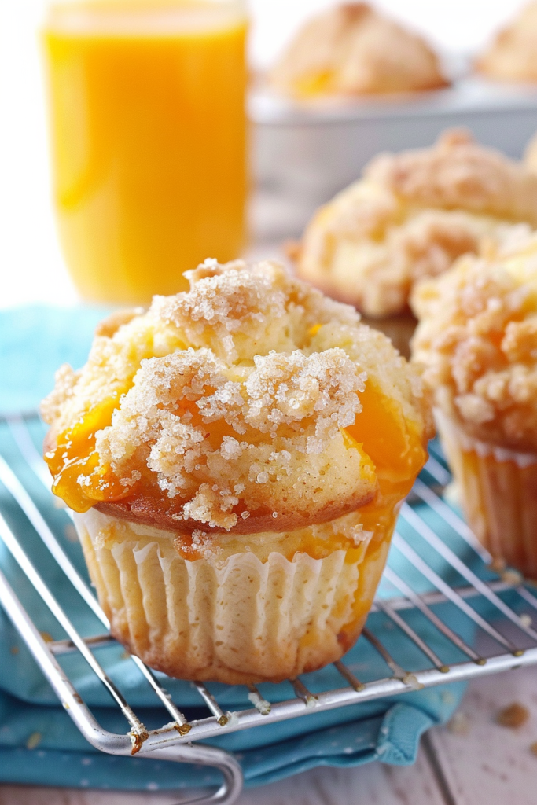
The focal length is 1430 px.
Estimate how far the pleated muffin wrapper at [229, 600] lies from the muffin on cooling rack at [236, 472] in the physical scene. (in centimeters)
3.5cm.
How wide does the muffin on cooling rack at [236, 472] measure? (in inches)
3.3in.
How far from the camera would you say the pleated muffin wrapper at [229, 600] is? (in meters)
0.298m.
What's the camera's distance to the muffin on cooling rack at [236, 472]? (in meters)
0.278m.
